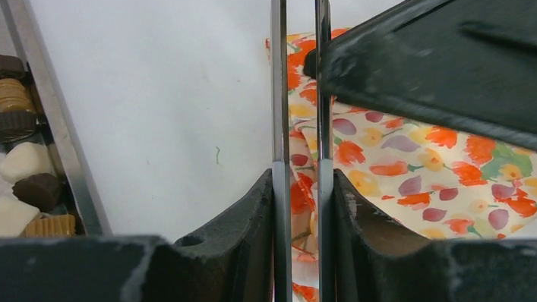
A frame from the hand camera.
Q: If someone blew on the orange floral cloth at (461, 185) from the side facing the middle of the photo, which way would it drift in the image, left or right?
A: right
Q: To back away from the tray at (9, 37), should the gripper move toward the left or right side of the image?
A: right
